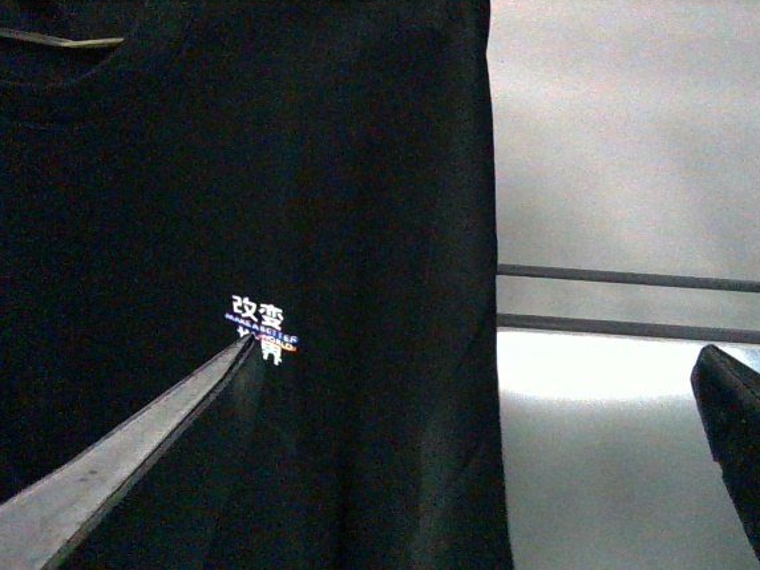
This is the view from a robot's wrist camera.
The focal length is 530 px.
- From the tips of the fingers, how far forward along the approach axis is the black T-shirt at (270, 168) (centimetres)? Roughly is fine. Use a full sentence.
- The forward distance from the fingertips along the gripper's axis to the black T-shirt at (270, 168) is 14 cm.
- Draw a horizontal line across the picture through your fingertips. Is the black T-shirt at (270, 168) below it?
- No.
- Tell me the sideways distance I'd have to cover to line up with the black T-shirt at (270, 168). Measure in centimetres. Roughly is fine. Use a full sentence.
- The side offset from the fingertips to the black T-shirt at (270, 168) works out to 8 cm to the left.
